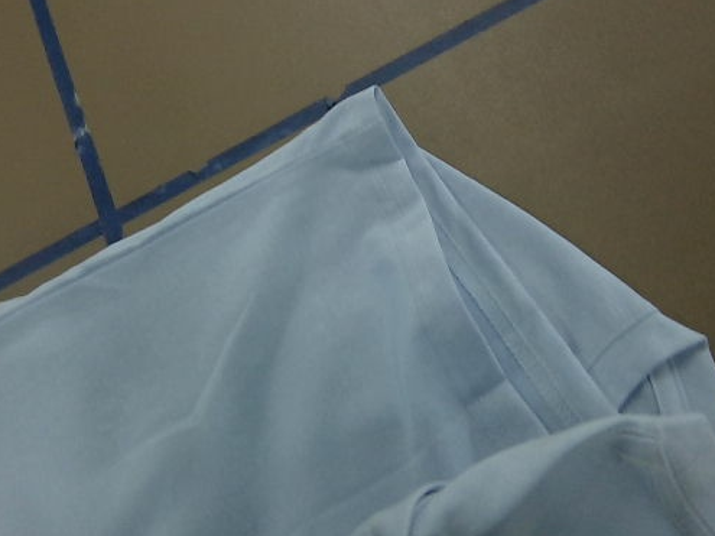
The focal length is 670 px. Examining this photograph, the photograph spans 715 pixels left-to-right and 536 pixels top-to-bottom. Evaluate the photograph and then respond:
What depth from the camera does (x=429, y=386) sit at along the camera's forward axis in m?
0.272

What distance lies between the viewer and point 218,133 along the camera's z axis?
0.335m

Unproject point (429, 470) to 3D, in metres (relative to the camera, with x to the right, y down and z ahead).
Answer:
(0.028, 0.078, 0.262)

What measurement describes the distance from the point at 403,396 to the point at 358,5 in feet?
0.663

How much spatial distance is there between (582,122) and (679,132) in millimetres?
39

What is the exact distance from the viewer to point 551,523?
0.196 m

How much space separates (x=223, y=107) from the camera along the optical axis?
1.117 ft

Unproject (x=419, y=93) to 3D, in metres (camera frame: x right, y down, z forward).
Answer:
(0.030, -0.083, 0.315)

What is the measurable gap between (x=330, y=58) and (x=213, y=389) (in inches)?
6.77

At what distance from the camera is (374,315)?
0.286m

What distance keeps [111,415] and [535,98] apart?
0.778 ft

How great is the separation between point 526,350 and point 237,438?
12.4 centimetres

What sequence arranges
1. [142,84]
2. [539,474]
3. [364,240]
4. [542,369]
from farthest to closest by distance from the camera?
[142,84] → [364,240] → [542,369] → [539,474]

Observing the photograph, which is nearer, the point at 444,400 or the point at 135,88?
the point at 444,400

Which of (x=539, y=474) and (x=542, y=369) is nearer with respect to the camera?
(x=539, y=474)

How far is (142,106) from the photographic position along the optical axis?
0.352m

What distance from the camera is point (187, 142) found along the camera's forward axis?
338 millimetres

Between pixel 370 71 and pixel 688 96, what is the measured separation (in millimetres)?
144

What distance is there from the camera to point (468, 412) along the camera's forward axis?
265mm

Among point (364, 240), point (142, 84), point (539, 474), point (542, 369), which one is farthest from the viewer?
point (142, 84)

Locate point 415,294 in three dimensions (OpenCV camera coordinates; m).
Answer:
(0.025, 0.011, 0.285)

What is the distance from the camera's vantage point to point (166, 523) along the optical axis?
0.276 metres
